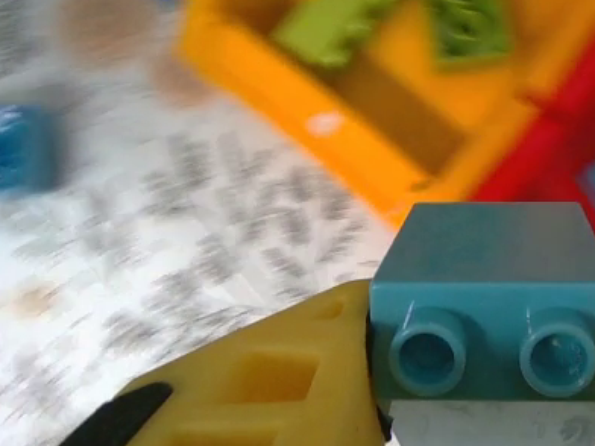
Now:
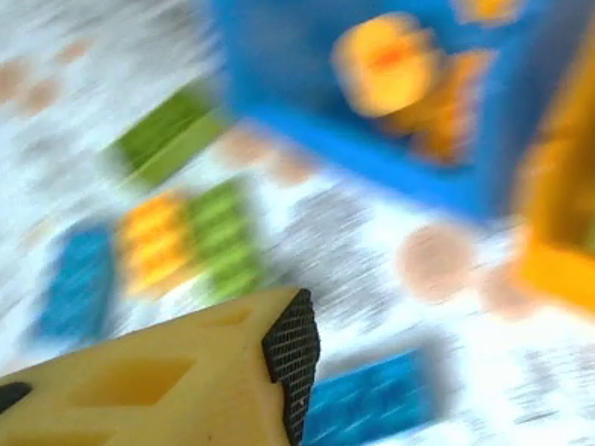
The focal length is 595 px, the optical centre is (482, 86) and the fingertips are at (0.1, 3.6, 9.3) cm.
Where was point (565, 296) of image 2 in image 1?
[239, 90]
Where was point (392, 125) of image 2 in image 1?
out of view
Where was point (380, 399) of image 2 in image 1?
out of view
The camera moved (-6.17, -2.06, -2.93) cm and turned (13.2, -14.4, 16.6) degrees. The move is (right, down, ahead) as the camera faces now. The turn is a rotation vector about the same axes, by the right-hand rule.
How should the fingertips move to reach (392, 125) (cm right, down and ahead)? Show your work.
In image 1: out of view, so can't triangulate
Depth by eye ~ 33.0 cm
Right of the camera = (x - centre x) * depth / focal length = (392 - 482) * 33.0 / 595 = -5.0 cm
Down from the camera = (y - centre y) * depth / focal length = (125 - 86) * 33.0 / 595 = 2.2 cm
From the fingertips = (right, down, depth) - fingertips = (-5.0, 2.2, 33.0) - (0.1, 3.6, 9.3) = (-5.1, -1.4, 23.7) cm
Would closing now pinch that exact spot? no
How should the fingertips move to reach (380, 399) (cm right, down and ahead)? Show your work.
In image 1: out of view, so can't triangulate
Depth by eye ~ 25.8 cm
Right of the camera ~ -4.5 cm
Down from the camera ~ 13.8 cm
From the fingertips = (right, down, depth) - fingertips = (-4.5, 13.8, 25.8) - (0.1, 3.6, 9.3) = (-4.6, 10.2, 16.5) cm
Would closing now pinch that exact spot? no
